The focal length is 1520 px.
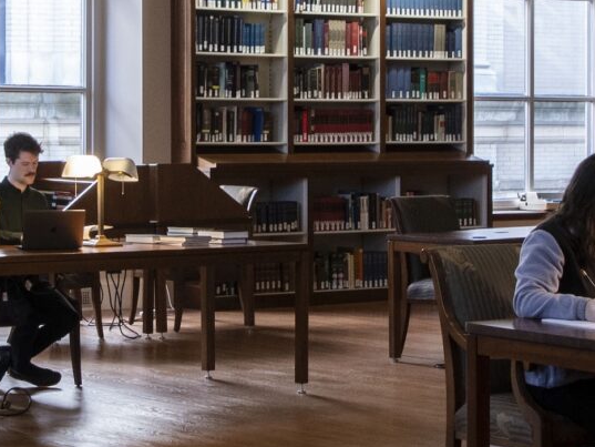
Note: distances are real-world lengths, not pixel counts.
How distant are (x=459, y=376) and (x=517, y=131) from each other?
793 centimetres

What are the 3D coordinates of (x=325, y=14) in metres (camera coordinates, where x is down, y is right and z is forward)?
(-1.37, 0.18, 10.01)

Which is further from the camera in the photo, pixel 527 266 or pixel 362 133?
pixel 362 133

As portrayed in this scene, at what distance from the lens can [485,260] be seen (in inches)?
160

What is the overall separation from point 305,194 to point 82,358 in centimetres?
284

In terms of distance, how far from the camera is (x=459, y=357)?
13.0ft

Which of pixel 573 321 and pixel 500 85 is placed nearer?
pixel 573 321

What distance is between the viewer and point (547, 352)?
342 centimetres

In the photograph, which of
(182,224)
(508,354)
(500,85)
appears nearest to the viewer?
(508,354)

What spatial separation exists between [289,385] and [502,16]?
5.71 metres

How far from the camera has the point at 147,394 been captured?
6213mm

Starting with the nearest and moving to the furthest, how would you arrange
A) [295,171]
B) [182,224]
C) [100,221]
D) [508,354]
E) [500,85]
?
[508,354] → [100,221] → [182,224] → [295,171] → [500,85]

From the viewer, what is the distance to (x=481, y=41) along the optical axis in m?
11.4

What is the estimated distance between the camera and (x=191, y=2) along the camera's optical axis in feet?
30.6

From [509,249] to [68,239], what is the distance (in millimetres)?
2256

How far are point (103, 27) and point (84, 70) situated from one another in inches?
11.9

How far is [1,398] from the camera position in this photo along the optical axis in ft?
19.8

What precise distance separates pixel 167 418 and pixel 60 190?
3389mm

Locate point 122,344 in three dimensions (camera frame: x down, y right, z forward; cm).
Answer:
(62, -90, 779)

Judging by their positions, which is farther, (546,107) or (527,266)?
(546,107)

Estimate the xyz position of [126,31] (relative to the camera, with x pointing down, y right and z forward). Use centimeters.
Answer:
(-120, -107, 947)

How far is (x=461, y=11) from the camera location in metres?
10.5

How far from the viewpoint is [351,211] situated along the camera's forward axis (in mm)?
10075
